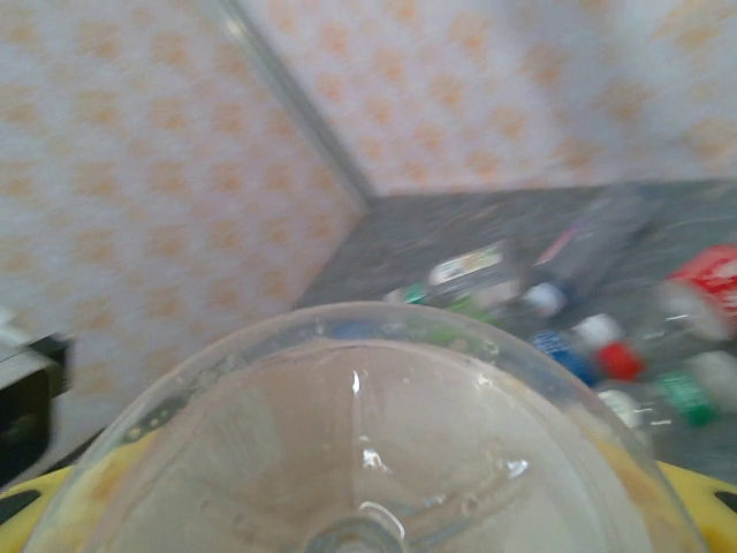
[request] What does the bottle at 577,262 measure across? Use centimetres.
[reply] 5.8
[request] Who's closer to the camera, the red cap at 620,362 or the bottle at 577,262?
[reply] red cap
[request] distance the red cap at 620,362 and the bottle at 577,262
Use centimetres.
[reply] 12.0
